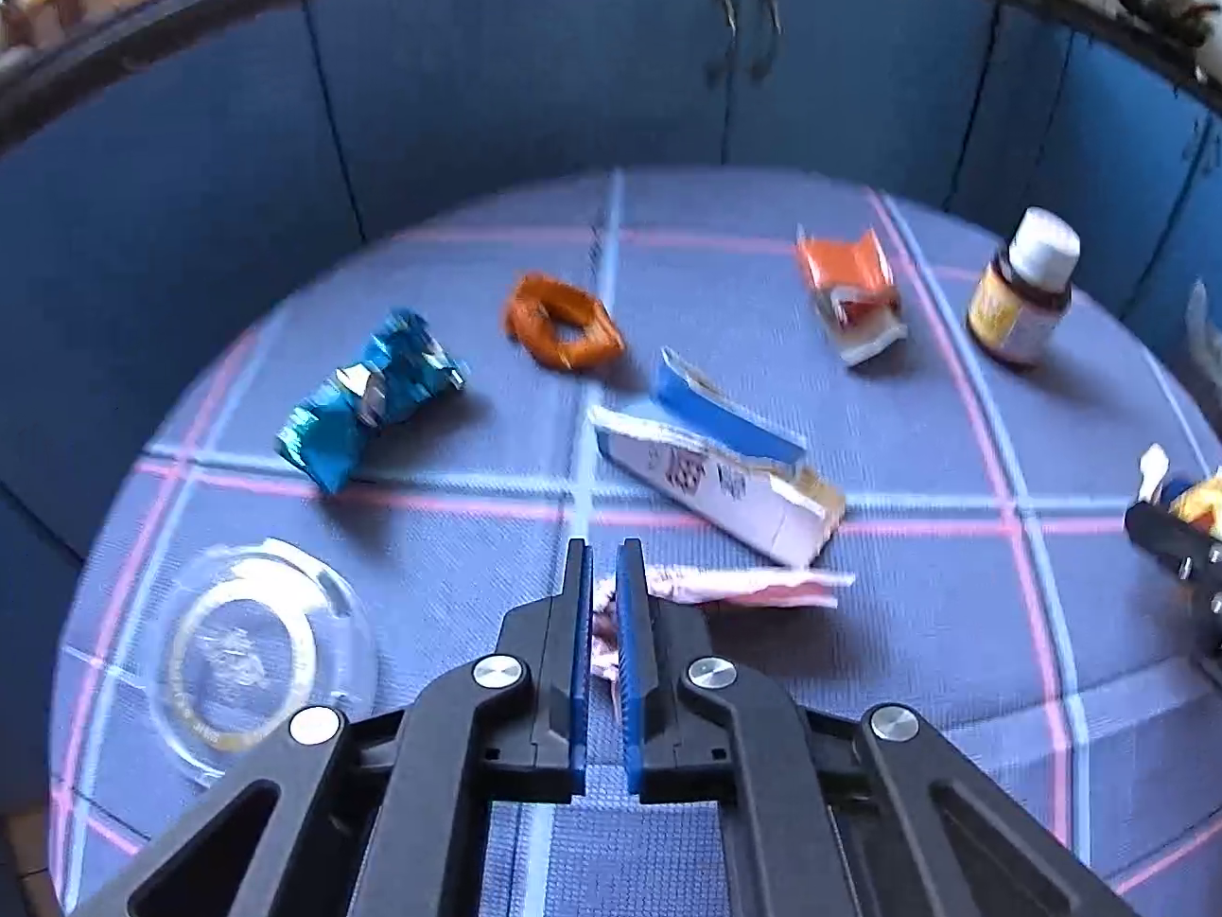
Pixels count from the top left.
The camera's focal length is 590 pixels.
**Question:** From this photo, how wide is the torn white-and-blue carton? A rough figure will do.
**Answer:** 4 cm

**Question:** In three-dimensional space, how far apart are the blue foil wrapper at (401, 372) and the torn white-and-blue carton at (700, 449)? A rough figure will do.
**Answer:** 11 cm

